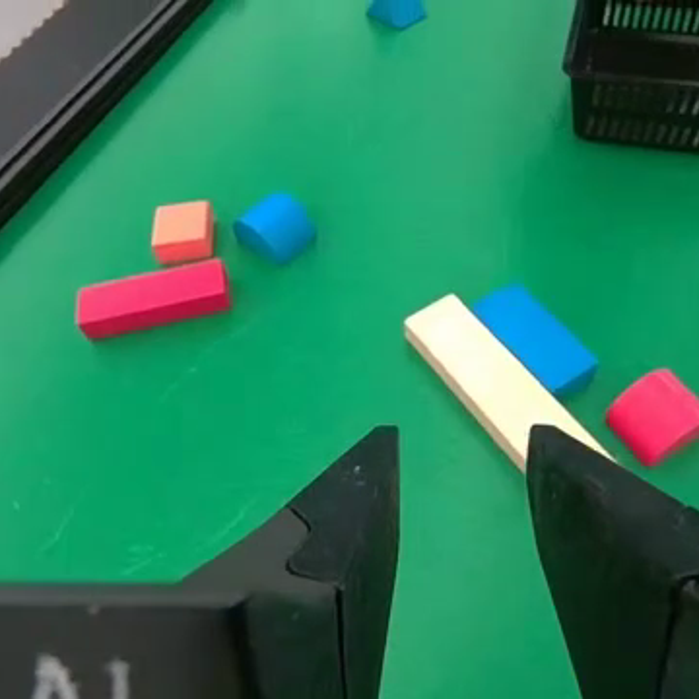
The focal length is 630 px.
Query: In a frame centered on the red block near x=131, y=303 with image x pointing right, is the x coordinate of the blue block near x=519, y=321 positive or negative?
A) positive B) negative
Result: A)
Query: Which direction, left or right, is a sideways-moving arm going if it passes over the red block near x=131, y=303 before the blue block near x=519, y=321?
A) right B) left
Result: A)
